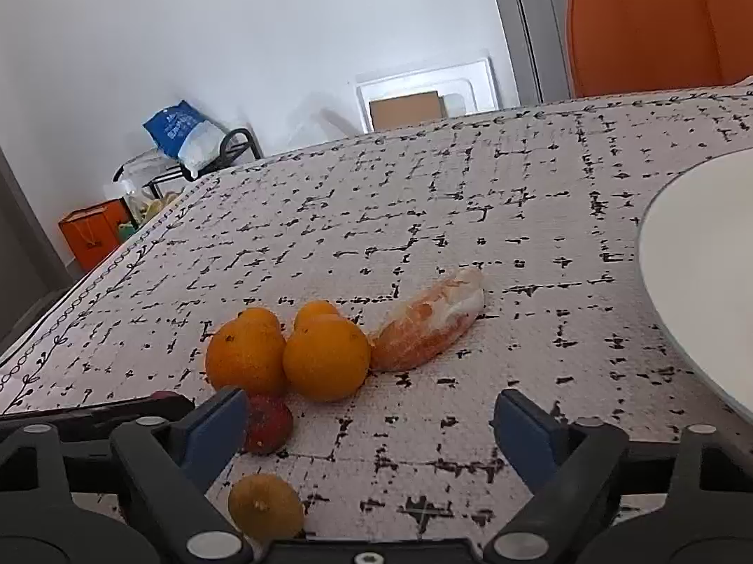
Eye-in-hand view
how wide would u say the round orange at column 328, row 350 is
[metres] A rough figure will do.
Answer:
It measures about 0.04 metres.
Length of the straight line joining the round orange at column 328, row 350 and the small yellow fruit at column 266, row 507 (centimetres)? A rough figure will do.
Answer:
About 7 centimetres, straight-line.
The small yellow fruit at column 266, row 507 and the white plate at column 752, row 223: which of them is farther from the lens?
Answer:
The white plate is more distant.
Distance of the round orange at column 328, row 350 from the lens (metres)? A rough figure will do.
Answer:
0.21 metres, roughly.
